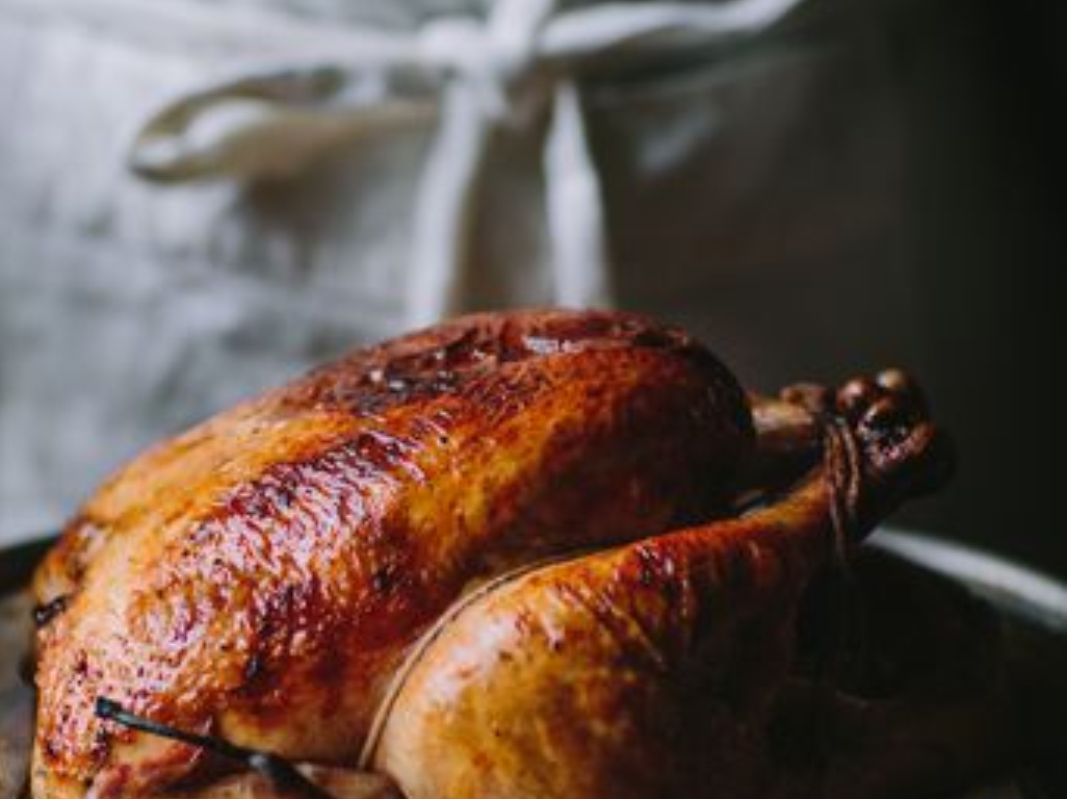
<question>What depth would a depth sensor at the camera report for the roast chicken?</question>
<answer>70.8 cm</answer>
<question>distance from camera to pixel (335,669)?</question>
<answer>71.8 cm</answer>
<question>How far does pixel (834,778) lie from the point of view of this shot?</question>
<answer>72.8 cm</answer>
<question>I want to know how far pixel (179,644) is from the camera.</question>
<answer>72.7 cm</answer>
<question>How far is pixel (834,778) located from the roast chicken near (506,628)?</question>
<answer>8.4 cm</answer>
<question>From pixel (338,619), how far is pixel (335,669)?</question>
<answer>1.1 cm</answer>
<question>Please verify whether the lens is less than 130 cm from pixel (338,619). Reply YES or NO.</question>
<answer>YES</answer>
